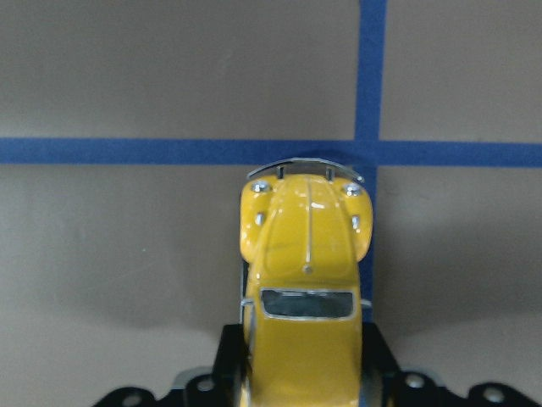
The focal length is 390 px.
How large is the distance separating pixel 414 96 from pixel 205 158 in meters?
0.088

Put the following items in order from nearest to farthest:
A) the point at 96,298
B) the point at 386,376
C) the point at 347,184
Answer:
the point at 386,376, the point at 347,184, the point at 96,298

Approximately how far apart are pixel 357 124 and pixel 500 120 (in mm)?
60

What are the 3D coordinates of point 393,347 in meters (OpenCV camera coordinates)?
(0.053, 0.064, 0.173)

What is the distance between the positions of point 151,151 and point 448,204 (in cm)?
12.5

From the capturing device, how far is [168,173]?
0.516 feet

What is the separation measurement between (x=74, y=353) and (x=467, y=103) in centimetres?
19.4

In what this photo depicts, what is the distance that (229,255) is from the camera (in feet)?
0.536

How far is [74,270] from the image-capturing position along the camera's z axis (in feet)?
0.528

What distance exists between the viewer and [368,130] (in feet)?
0.521

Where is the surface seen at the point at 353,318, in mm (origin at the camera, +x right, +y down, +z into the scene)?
(25, 37, 126)

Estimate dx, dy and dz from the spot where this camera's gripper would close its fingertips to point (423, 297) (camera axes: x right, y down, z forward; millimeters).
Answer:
(53, -17, 10)

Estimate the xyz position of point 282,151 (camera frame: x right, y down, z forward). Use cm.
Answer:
(0.3, -2.1, 15.8)

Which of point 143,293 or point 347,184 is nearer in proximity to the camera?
point 347,184

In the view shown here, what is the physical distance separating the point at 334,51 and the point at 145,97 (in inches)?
3.01

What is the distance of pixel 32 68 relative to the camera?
149 millimetres

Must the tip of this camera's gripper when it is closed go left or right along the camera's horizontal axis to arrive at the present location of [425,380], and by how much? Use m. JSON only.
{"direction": "right", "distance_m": 0.031}

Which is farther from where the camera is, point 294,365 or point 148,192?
point 148,192

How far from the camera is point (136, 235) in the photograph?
16.0 cm

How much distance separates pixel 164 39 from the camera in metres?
0.150

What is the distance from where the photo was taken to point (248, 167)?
0.520 feet

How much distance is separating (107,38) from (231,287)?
0.360 feet

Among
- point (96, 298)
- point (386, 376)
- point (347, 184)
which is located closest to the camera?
point (386, 376)

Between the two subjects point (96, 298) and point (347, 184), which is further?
point (96, 298)

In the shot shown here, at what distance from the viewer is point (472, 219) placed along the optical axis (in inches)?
6.57

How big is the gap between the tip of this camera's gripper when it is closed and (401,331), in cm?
4.6
